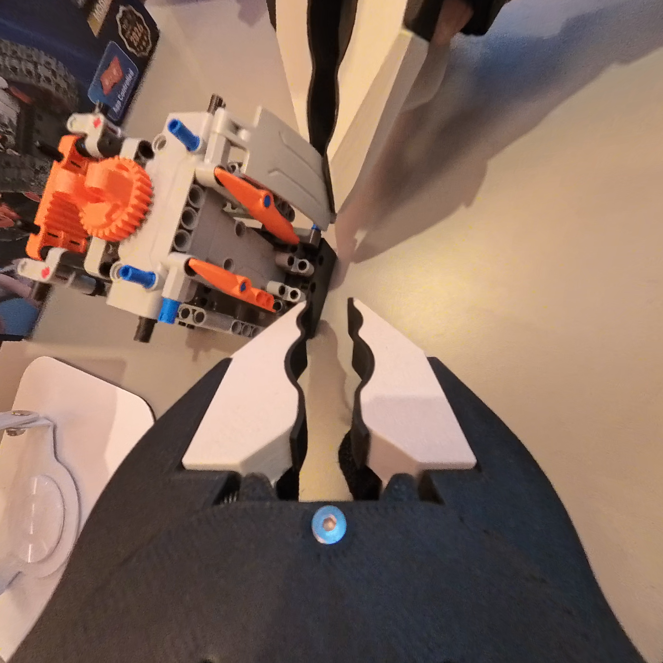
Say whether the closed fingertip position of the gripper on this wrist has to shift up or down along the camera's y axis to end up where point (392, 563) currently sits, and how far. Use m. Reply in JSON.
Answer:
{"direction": "down", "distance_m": 0.053}

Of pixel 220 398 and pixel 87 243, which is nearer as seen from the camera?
pixel 220 398

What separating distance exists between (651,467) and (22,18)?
0.446 metres

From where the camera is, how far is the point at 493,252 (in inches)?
5.89

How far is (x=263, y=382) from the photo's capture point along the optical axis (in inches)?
3.31

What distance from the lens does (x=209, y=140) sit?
0.090 m

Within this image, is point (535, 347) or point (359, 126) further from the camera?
point (535, 347)

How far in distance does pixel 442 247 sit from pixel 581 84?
4.24 inches

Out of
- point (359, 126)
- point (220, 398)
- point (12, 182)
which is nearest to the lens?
point (220, 398)

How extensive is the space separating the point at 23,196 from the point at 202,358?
0.202 meters

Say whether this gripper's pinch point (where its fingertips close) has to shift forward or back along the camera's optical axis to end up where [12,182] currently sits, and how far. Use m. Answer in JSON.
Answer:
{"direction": "forward", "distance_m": 0.063}

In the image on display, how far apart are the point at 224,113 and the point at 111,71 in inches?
10.53

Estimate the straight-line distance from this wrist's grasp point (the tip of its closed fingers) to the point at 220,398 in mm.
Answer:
86

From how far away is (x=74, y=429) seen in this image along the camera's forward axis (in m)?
0.225

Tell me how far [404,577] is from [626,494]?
0.144 meters

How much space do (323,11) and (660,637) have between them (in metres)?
0.274

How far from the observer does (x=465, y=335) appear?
14.9cm

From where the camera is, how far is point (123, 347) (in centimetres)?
22.5

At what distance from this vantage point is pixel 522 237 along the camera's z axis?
0.146 m

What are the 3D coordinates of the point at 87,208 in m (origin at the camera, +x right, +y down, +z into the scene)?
(-0.085, -0.043, 0.097)

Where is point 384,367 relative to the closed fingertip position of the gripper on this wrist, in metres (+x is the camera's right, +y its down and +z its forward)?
(0.017, 0.027, -0.062)

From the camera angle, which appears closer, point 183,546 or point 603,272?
point 183,546

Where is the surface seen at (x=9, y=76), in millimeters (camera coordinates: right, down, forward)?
(-224, -177, 194)

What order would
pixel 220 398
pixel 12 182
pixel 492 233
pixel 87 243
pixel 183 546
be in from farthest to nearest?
pixel 12 182, pixel 492 233, pixel 87 243, pixel 220 398, pixel 183 546

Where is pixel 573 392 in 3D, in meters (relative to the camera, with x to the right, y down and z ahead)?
(0.114, 0.029, 0.131)

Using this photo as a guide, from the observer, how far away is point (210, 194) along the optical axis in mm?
97

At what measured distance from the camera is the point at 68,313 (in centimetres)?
25.1
